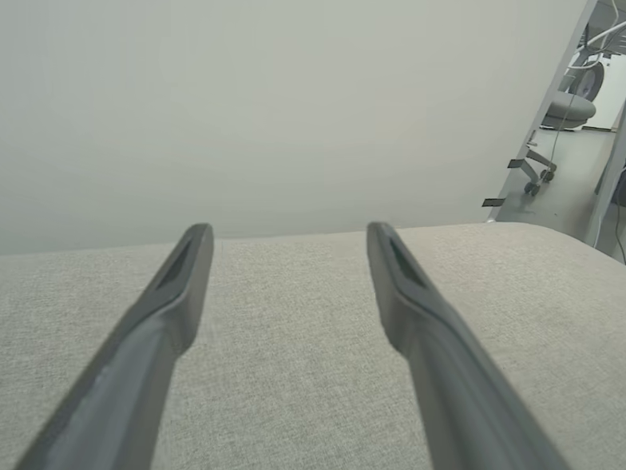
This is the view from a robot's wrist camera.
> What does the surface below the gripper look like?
It is a plain, light grey surface with a fine, fabric-like speckled texture.
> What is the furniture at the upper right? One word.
Chair
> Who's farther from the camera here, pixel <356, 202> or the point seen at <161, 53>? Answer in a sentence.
The farther one is pixel <356, 202>.
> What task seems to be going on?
No clear task is visible, as the open gripper is over an empty surface and holds nothing.
